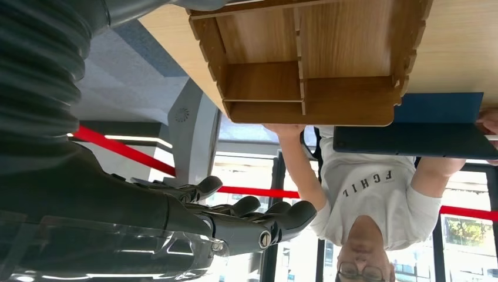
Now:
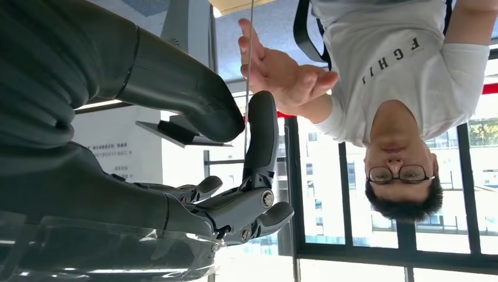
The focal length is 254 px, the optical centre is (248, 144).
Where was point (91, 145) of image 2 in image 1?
hidden
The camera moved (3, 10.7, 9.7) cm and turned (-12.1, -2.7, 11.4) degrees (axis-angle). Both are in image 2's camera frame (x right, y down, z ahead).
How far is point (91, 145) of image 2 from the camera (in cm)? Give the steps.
In image 1: hidden, so can't triangulate
Depth ≈ 370.2 cm
